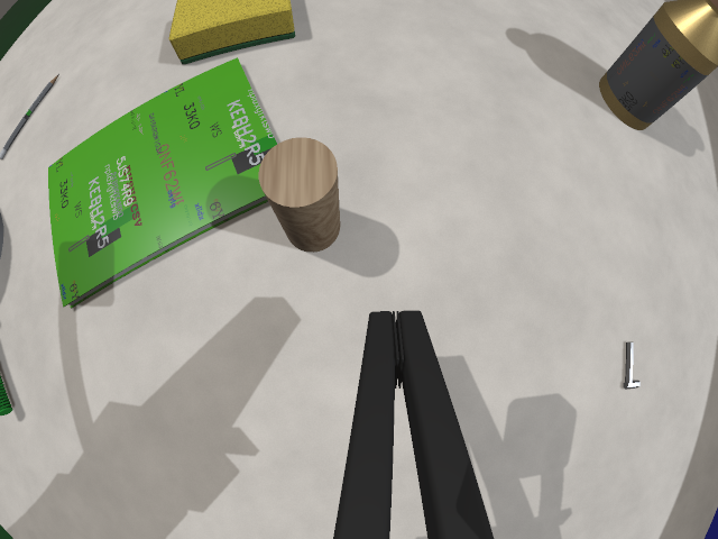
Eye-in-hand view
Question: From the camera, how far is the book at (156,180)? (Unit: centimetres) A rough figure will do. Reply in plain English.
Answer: The picture puts the book at (156,180) at a depth of 21 centimeters.

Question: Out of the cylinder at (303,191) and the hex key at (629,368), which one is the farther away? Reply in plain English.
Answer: Looking at the cylinder at (303,191) and the hex key at (629,368), the one further back is the hex key.

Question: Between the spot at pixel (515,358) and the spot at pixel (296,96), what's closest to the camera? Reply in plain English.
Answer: Between the spot at pixel (515,358) and the spot at pixel (296,96), the one that comes first in depth is the spot at pixel (515,358).

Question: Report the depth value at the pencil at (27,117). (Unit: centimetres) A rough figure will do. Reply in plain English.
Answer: The depth at the pencil at (27,117) is 23 centimeters.

